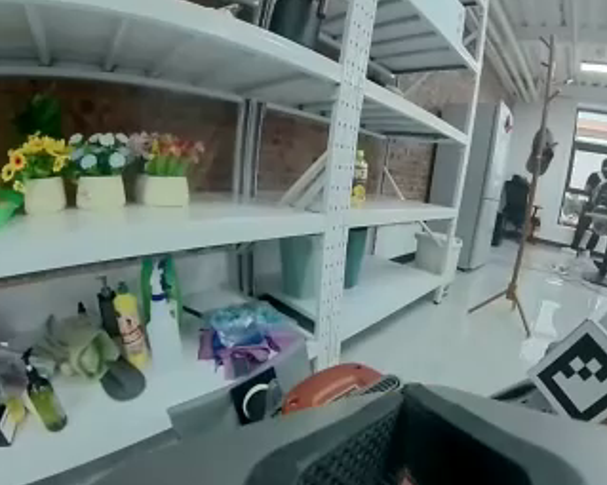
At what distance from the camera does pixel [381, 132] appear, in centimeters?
about 176.5 centimeters
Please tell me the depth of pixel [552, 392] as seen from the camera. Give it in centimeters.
about 13.8 centimeters
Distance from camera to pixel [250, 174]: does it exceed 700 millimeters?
yes
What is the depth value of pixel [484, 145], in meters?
about 1.955 meters
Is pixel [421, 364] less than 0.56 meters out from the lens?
no
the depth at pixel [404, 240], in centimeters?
about 230.0 centimeters
